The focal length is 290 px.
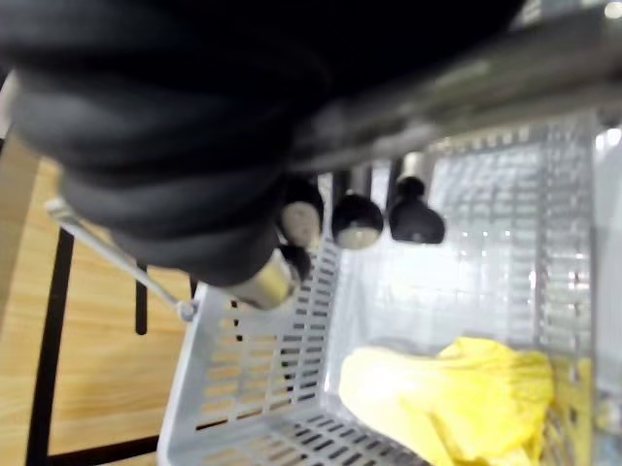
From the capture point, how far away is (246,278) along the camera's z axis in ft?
0.267

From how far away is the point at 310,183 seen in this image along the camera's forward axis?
3.99 inches

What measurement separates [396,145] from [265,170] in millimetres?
29

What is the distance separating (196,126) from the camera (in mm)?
48

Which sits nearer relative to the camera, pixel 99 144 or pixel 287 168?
pixel 99 144

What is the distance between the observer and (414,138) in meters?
0.062

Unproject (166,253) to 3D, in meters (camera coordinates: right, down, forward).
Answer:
(-0.031, 0.002, 0.066)

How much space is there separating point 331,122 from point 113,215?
0.048m

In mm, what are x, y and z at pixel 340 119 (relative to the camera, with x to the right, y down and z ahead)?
(8, -26, 62)

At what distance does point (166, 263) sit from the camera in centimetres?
6.8

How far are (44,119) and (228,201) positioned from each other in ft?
0.101

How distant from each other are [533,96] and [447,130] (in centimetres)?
1.4

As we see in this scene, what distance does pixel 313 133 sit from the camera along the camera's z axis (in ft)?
0.214

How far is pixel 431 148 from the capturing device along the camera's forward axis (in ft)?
0.212

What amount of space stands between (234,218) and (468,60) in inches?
2.06

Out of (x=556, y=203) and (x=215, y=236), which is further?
(x=556, y=203)

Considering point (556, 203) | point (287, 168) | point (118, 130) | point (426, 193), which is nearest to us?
point (118, 130)

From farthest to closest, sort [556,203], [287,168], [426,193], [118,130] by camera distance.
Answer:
[556,203] > [426,193] > [287,168] > [118,130]

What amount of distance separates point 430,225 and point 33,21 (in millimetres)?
110

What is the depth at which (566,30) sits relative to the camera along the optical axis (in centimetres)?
4.5

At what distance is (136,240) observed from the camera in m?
0.063

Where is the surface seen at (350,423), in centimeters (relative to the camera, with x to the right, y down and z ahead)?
(5.0, 19.0, 31.1)

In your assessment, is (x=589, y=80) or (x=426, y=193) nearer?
(x=589, y=80)
